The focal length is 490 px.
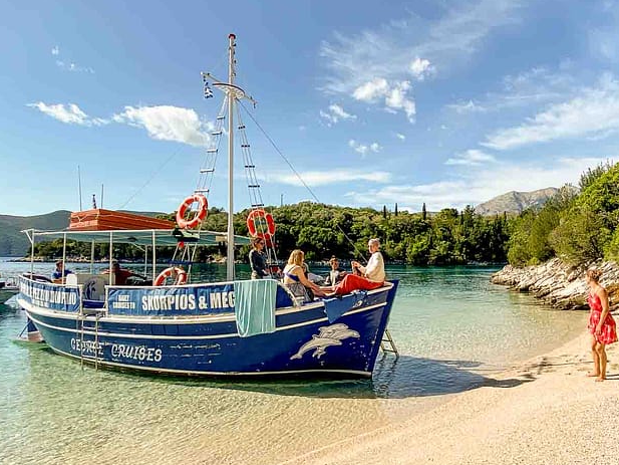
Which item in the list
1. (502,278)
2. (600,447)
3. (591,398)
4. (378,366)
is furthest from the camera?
(502,278)

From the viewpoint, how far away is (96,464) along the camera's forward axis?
8.34 meters

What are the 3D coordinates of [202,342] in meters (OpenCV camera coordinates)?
(-2.79, 2.97, 13.24)

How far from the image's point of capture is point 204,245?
52.6ft

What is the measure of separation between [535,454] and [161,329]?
415 inches

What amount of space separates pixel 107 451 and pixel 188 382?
476 centimetres

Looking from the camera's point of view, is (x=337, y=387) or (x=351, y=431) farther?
(x=337, y=387)

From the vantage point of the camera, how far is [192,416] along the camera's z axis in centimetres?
1083

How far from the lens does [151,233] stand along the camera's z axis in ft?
49.4

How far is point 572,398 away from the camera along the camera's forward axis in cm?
886

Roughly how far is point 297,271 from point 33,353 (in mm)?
13136

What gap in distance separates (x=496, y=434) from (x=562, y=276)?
45464mm

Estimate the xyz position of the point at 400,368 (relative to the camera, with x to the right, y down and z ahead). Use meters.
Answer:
(2.85, 4.20, 14.65)

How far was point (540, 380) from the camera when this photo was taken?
1149 cm

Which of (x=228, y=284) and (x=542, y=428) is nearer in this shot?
(x=542, y=428)

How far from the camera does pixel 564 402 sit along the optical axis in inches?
338

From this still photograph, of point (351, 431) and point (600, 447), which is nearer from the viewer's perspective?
point (600, 447)

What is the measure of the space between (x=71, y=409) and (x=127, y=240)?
638cm

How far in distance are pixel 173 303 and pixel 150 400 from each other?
2.56 m

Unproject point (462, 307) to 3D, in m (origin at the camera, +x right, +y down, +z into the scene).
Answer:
(10.57, 5.20, 32.21)

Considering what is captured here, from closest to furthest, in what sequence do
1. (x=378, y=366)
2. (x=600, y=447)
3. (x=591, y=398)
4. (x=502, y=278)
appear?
(x=600, y=447)
(x=591, y=398)
(x=378, y=366)
(x=502, y=278)

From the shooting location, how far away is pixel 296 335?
482 inches

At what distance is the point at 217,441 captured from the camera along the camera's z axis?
9.20 metres
